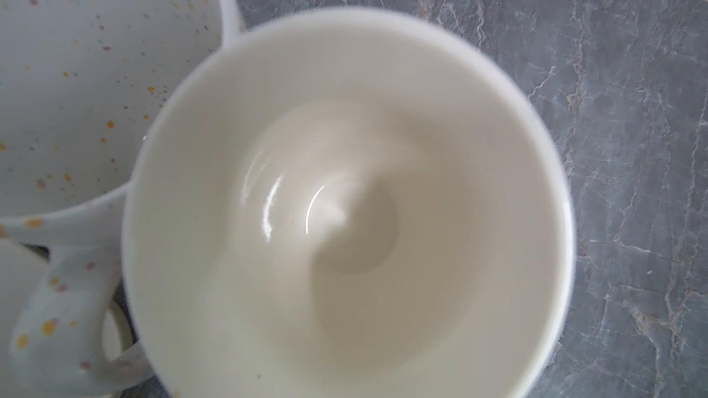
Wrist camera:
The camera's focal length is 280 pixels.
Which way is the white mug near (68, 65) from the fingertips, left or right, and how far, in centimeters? My estimate is 10.9 cm to the left.
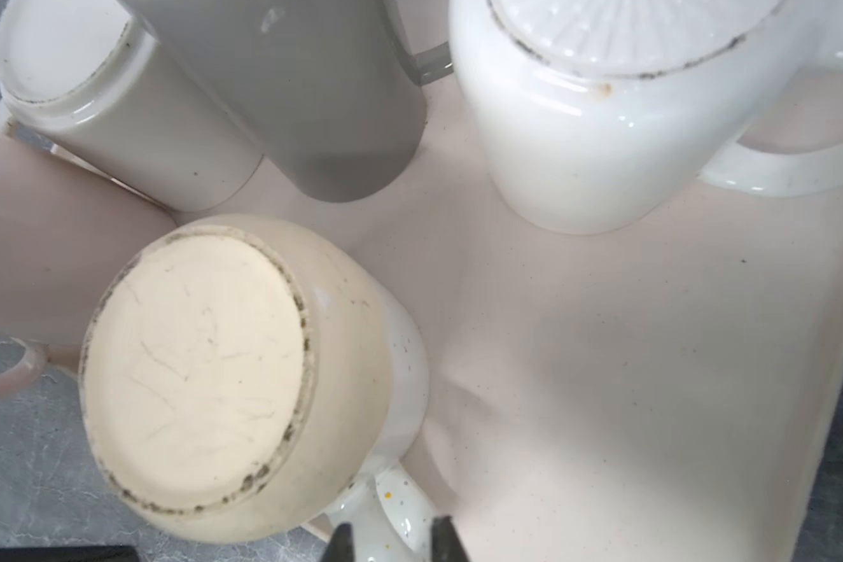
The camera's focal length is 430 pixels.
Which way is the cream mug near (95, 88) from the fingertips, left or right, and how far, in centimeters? My estimate is 10.6 cm to the left.
